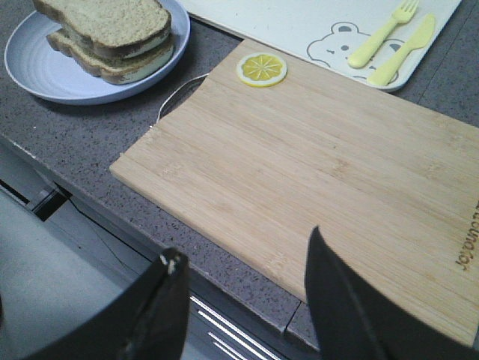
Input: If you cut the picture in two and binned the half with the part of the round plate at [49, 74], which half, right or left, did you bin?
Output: Left.
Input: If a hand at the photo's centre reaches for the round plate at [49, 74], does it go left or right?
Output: Left.
